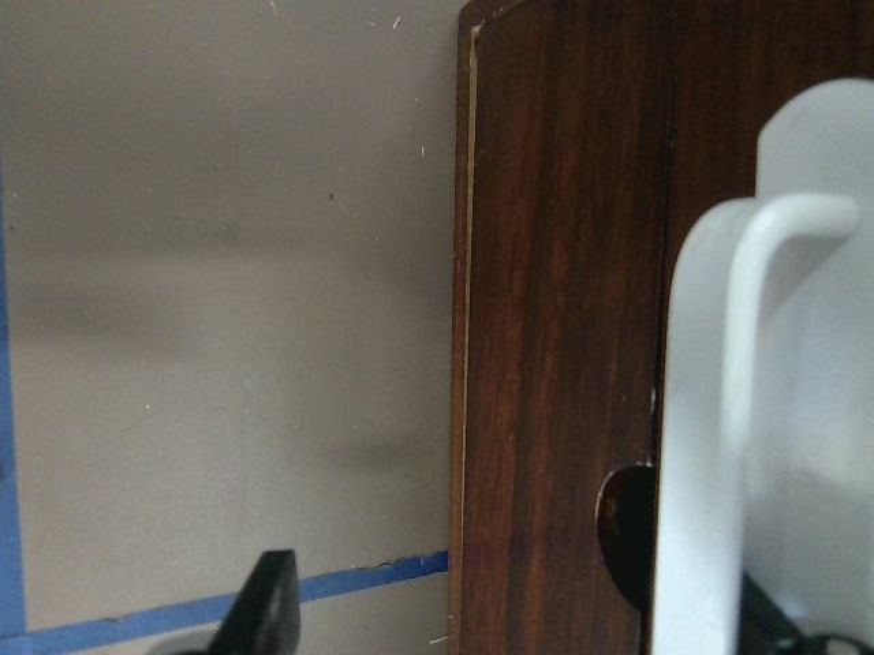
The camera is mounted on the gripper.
| the handle at column 742, row 328 depth | 4.0 inches |
| in-plane offset from the gripper axis to the handle at column 742, row 328 | 1.5 inches to the right, 2.5 inches up |
